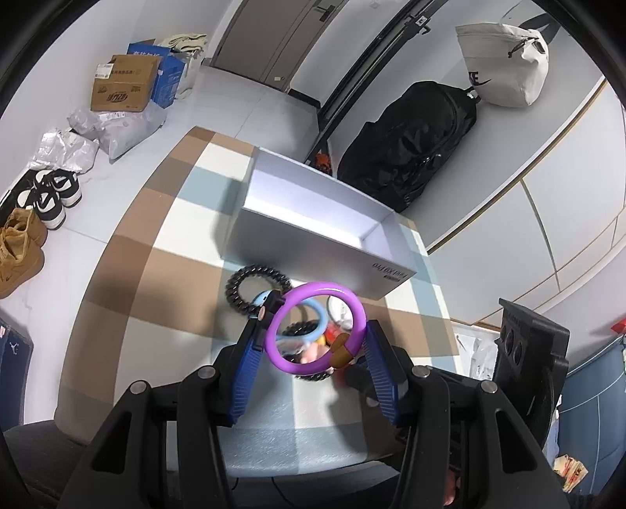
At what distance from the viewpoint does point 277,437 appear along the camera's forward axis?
0.137 metres

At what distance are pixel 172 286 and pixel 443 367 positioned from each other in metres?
0.325

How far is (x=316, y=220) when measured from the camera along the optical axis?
29.1cm

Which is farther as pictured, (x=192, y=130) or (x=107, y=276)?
(x=192, y=130)

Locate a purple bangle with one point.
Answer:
(313, 325)

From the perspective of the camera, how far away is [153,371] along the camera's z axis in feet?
0.395

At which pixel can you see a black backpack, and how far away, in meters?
(406, 141), 0.477 meters

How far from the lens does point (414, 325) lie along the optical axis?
0.935ft

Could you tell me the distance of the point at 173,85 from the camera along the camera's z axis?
0.828 m

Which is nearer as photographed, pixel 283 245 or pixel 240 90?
pixel 283 245

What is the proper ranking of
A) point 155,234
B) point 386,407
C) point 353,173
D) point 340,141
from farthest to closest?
point 340,141 → point 353,173 → point 155,234 → point 386,407

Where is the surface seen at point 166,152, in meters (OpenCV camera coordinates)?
(-0.605, -0.474, 0.781)

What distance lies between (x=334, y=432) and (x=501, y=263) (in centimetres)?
76.0

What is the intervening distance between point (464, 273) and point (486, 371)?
0.962 m

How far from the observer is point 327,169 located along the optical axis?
1180 millimetres

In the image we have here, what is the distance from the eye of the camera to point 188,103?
1.052 m

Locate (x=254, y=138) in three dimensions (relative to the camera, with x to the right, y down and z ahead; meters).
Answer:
(-0.319, -0.708, 1.162)

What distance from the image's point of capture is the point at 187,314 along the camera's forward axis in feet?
0.510

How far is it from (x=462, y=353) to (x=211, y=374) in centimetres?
141.7
